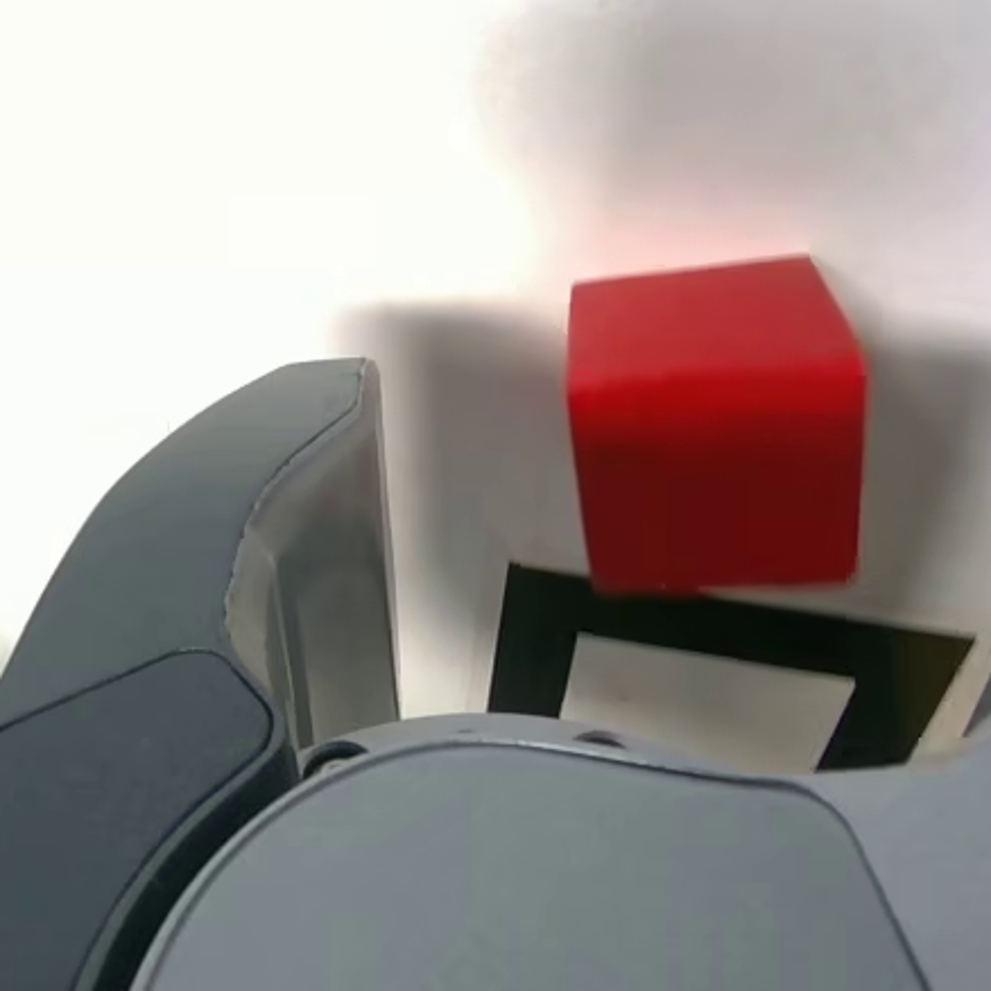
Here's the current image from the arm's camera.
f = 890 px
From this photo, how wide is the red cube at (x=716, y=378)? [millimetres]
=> Around 38 millimetres across.
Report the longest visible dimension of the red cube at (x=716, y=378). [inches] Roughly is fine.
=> around 2 inches
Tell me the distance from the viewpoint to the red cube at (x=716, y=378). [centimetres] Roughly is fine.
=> 12 centimetres.
